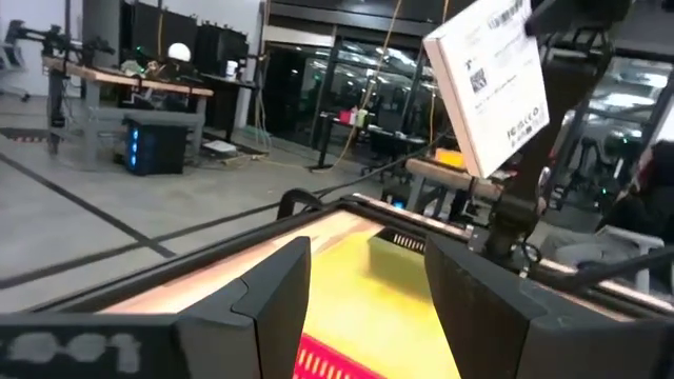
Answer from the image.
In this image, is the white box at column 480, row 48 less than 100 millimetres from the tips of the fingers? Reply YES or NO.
NO
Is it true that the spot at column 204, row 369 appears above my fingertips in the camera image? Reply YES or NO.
NO.
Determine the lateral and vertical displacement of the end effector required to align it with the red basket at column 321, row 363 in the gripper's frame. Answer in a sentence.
The move is 25 millimetres to the left and 168 millimetres down.
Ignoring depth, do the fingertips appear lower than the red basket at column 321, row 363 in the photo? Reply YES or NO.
NO.
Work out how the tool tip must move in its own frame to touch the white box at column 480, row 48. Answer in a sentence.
The fingertips will meet the white box at column 480, row 48 after a gripper-frame move of 83 millimetres to the right, 68 millimetres up and 147 millimetres forward.
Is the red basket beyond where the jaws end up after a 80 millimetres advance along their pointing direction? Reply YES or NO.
YES
